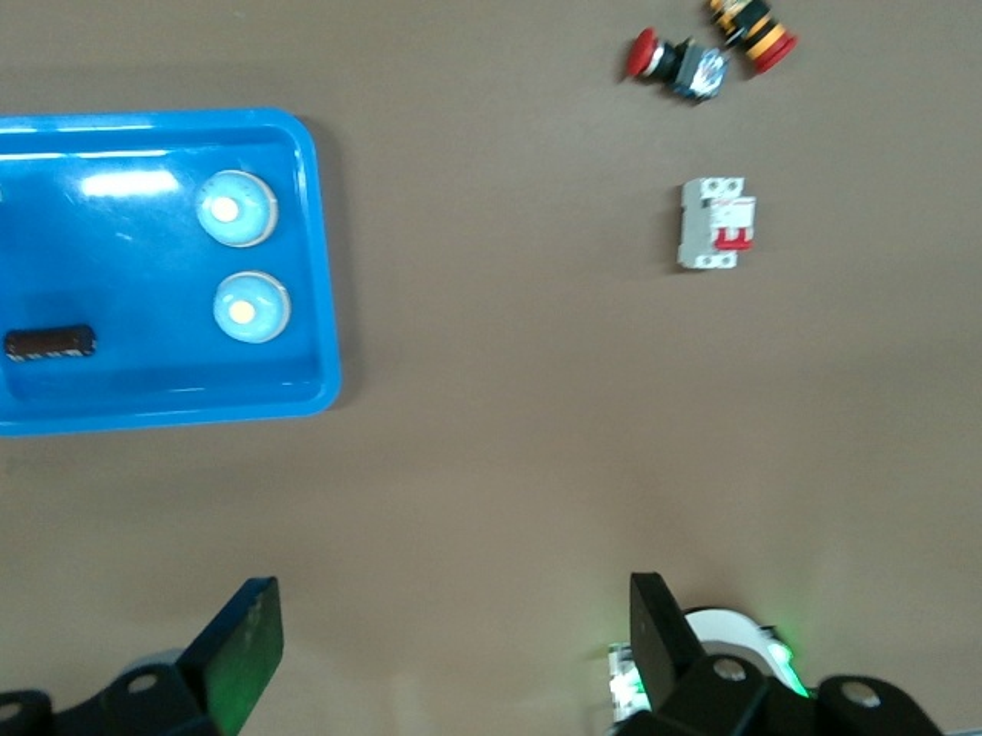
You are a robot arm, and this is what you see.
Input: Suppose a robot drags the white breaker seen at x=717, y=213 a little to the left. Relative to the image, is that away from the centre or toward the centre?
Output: toward the centre
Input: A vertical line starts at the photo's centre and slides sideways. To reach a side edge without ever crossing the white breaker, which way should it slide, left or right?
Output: left
